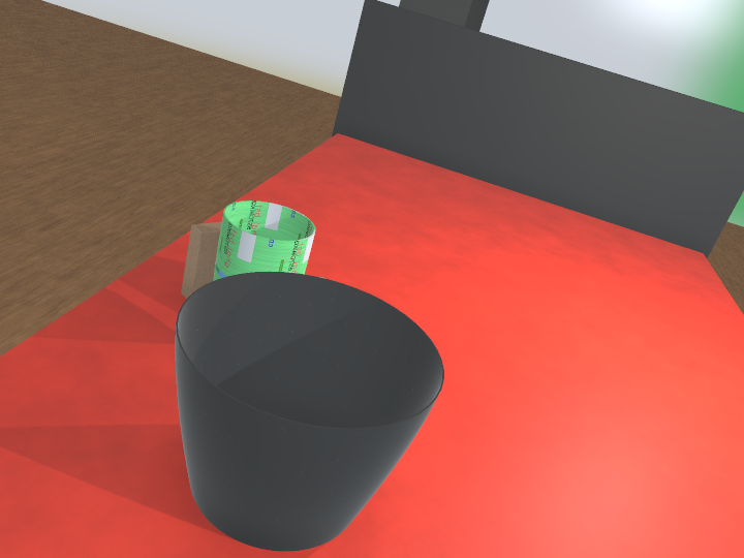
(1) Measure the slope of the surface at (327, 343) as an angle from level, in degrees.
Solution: 79
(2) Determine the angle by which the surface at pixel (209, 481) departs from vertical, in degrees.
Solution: 13
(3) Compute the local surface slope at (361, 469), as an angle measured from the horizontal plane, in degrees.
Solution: 80
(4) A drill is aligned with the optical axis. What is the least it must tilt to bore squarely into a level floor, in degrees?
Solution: 65
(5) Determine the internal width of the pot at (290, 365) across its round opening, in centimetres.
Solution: 18
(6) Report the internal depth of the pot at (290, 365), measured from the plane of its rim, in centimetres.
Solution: 13
